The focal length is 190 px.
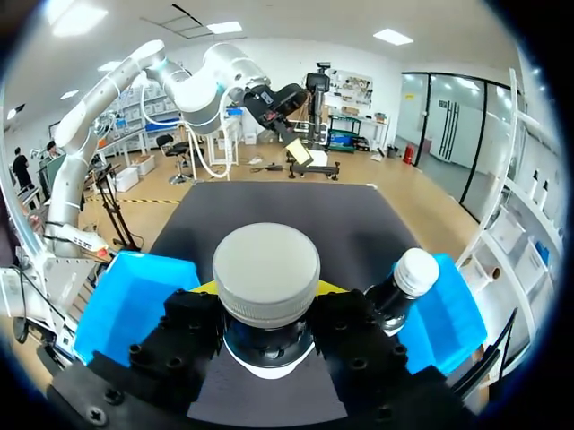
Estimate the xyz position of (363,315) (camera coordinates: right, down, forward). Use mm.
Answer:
(38, 47, 68)

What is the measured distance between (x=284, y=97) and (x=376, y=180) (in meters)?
2.687

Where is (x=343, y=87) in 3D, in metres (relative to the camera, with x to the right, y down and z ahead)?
(1.453, -2.652, 3.293)

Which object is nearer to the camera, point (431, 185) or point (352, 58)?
point (431, 185)

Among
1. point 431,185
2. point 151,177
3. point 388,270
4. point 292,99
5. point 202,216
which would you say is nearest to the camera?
point 292,99

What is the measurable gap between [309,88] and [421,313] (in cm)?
247.5

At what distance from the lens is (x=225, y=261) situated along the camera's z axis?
7.0 cm

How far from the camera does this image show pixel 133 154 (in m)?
3.157

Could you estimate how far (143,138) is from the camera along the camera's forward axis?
124.49 inches

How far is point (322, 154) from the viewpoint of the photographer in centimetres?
237.1

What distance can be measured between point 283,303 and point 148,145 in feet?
15.175

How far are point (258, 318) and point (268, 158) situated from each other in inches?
120.34

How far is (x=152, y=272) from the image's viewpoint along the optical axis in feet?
0.892

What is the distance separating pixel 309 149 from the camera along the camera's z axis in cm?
246.0

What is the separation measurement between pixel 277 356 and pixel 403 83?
5.254 metres

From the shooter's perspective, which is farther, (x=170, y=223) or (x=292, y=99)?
(x=170, y=223)

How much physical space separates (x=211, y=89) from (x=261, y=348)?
17.70 inches

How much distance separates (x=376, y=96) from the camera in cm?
333.8

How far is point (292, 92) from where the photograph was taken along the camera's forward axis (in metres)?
0.304

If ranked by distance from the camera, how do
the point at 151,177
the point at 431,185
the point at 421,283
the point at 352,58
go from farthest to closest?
1. the point at 352,58
2. the point at 431,185
3. the point at 151,177
4. the point at 421,283

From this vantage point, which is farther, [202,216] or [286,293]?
[202,216]

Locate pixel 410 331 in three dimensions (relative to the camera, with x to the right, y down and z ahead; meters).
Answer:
(0.208, 0.191, 0.193)

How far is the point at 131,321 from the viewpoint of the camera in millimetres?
207
